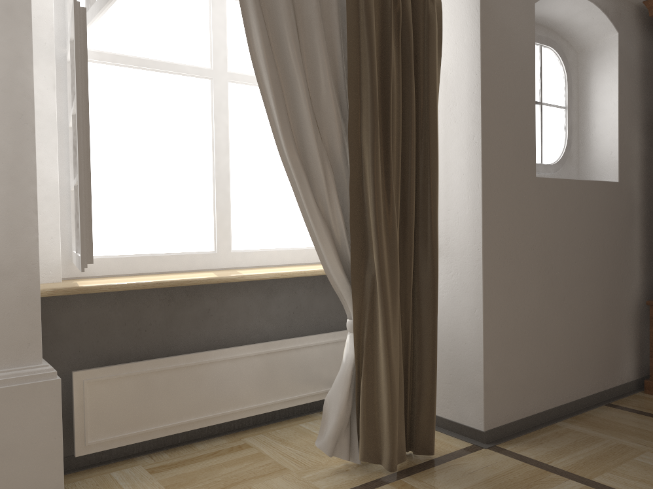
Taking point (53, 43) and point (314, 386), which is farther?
point (314, 386)

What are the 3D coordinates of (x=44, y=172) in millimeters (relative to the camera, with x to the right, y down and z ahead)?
(-1159, -298, 2391)

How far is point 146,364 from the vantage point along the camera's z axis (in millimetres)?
2542

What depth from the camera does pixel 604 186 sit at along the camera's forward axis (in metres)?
3.26

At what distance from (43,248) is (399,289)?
4.95 ft

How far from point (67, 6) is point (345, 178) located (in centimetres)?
141

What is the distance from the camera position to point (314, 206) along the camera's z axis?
231 centimetres

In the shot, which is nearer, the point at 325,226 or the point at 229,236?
the point at 325,226

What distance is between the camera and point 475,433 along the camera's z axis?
271 centimetres

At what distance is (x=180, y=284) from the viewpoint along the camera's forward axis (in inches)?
97.8

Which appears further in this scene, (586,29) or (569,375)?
(586,29)

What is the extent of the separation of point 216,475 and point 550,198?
2.06 meters

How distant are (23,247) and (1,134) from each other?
39 centimetres

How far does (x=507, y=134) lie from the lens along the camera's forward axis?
274 cm

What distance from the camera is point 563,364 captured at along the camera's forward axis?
9.98ft

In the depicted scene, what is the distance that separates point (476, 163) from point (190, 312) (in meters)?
1.51

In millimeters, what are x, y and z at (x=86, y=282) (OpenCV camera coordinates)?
(-992, 158, 2398)

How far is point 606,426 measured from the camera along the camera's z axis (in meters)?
2.88

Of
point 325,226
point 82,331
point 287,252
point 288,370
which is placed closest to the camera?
point 325,226

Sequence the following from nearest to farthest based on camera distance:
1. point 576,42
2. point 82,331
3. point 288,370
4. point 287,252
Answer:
point 82,331
point 288,370
point 287,252
point 576,42

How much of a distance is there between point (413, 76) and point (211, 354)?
61.4 inches

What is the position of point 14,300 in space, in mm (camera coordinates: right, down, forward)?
(-1078, 193, 2010)

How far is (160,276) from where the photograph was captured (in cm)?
263
